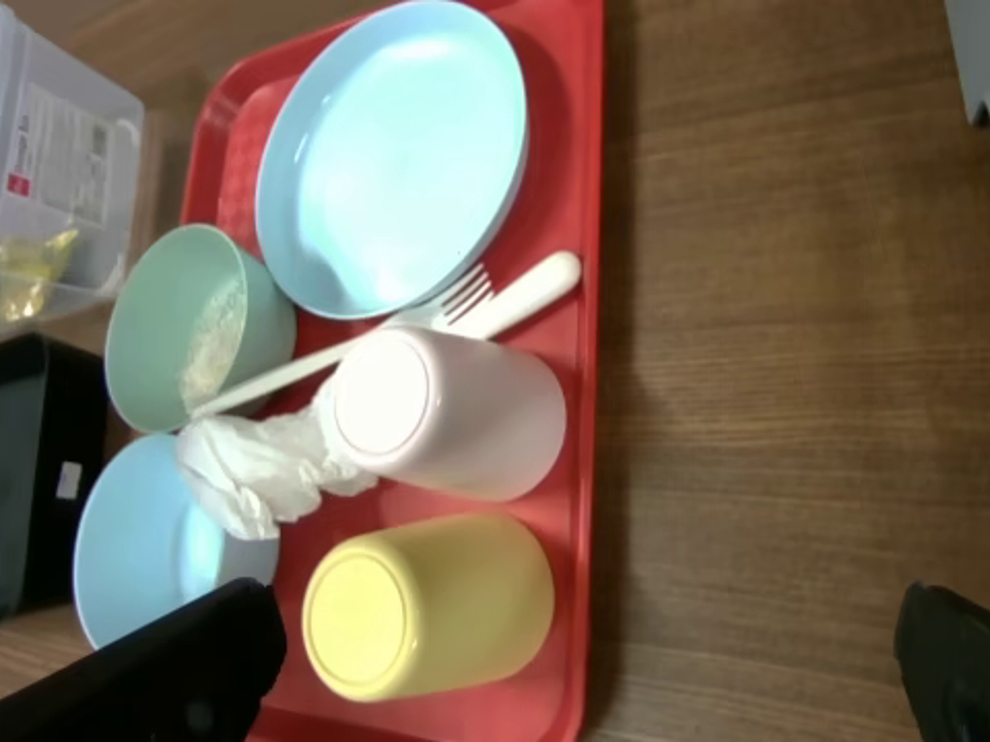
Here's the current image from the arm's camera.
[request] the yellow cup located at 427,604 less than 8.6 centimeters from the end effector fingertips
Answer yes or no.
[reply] no
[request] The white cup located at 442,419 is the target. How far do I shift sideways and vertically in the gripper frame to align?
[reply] left: 5.4 centimeters, then down: 4.6 centimeters
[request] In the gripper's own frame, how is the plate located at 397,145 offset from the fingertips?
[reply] left: 11.3 centimeters, then up: 2.9 centimeters, then forward: 33.1 centimeters
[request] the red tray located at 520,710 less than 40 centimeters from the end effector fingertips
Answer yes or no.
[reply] yes
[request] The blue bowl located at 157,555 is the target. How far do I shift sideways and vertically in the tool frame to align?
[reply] left: 25.6 centimeters, then down: 19.1 centimeters
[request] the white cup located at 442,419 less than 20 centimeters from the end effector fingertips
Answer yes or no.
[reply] yes
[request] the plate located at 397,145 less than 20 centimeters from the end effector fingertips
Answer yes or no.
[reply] no
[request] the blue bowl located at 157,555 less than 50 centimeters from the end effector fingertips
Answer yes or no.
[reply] yes
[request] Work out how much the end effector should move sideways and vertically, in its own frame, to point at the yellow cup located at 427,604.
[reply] left: 5.6 centimeters, then down: 9.9 centimeters
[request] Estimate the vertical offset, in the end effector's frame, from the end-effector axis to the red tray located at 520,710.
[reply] down: 18.6 centimeters
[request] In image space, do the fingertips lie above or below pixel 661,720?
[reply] above
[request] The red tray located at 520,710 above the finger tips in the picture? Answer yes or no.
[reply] no
